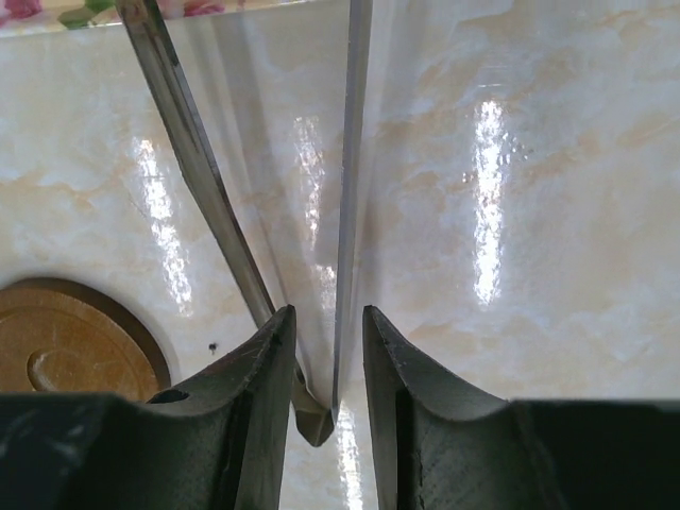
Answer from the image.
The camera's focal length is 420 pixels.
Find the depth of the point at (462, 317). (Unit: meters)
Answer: 0.189 meters
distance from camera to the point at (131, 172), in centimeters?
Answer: 18.1 centimeters
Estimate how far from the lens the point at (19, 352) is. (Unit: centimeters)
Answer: 21.3 centimeters
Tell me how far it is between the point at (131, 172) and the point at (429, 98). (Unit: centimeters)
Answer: 13.0 centimeters
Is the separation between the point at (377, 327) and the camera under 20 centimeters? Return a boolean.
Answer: True
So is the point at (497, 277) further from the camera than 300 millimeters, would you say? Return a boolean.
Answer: False
